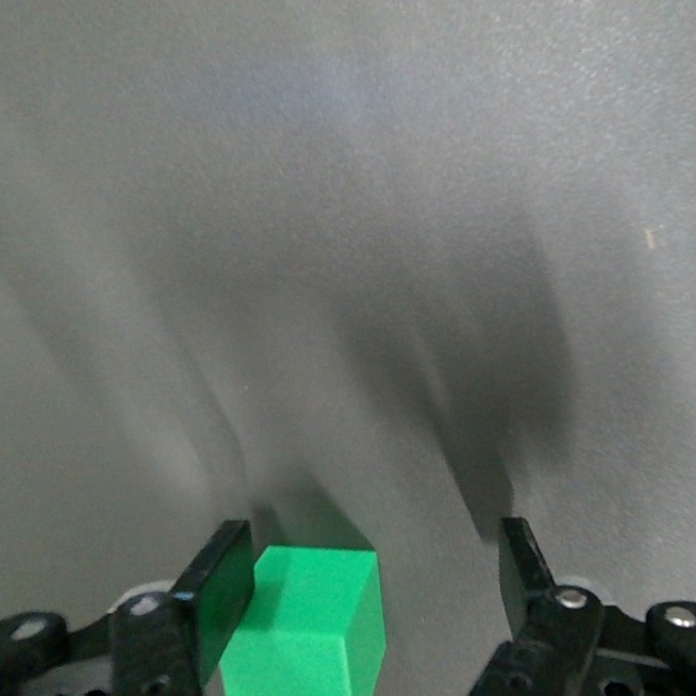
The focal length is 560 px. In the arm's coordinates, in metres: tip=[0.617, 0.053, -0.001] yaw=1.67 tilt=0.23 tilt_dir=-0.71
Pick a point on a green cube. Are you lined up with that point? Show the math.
Green cube: pixel (308, 622)
Going straight down, the gripper lands at: (376, 566)
Offset right in the picture ≈ -0.011 m
Offset up in the picture ≈ 0.004 m
Picture right, in the arm's axes = (cos(yaw), sin(yaw)) = (cos(1.67), sin(1.67)) = (-0.099, 0.995)
Picture up, in the arm's axes = (-sin(yaw), cos(yaw)) = (-0.995, -0.099)
Move = offset right × picture right + offset up × picture up = -0.011 × (-0.099, 0.995) + 0.004 × (-0.995, -0.099) = (-0.003, -0.011) m
Goal = tip + move = (0.617, 0.053) + (-0.003, -0.011) = (0.614, 0.042) m
Length of the move = √((-0.003)² + (-0.011)²) = 0.011 m
Lined up (within 0.02 m)? 0.011 < 0.02, so yes
